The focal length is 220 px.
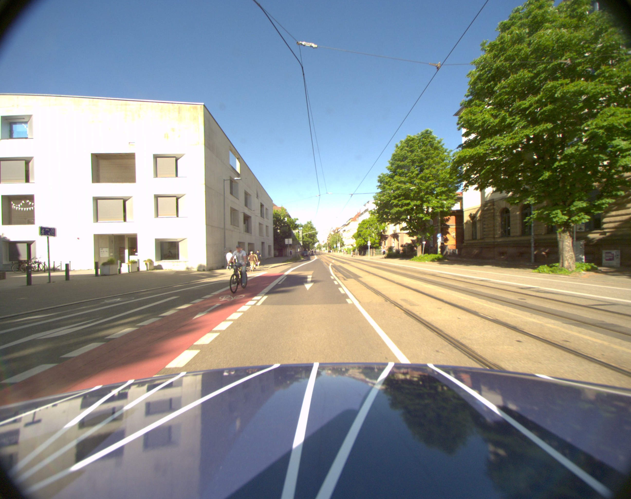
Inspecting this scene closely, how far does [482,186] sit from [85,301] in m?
23.8

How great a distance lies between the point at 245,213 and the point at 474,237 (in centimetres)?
2932

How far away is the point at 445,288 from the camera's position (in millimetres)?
8686

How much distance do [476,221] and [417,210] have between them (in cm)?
943

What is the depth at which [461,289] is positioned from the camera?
8.42 meters

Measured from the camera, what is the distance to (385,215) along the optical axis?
2936 cm

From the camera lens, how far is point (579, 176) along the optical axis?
1017 centimetres

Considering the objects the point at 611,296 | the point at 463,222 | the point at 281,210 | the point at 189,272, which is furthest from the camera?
the point at 281,210

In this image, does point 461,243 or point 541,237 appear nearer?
point 541,237

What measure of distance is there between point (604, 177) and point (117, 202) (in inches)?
1326

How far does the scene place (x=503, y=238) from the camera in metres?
22.4

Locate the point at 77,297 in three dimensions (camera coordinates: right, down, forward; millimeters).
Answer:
(-9431, 1776, 8717)

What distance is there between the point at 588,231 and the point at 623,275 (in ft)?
21.3

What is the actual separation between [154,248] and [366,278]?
17.2 metres

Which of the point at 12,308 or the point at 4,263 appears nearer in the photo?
the point at 12,308

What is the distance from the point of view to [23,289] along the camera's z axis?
980cm

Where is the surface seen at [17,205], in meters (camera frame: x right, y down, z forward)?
(-25.51, -3.93, 18.90)

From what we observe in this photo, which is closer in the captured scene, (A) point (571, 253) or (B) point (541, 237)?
(A) point (571, 253)

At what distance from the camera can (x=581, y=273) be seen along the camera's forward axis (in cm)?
1138

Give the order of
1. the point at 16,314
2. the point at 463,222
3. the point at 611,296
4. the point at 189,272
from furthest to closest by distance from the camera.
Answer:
the point at 463,222
the point at 189,272
the point at 611,296
the point at 16,314

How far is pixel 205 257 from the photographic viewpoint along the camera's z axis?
18.1m

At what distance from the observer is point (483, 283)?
32.0 ft

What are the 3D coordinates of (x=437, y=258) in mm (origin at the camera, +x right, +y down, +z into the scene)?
(14397, 756, 26468)
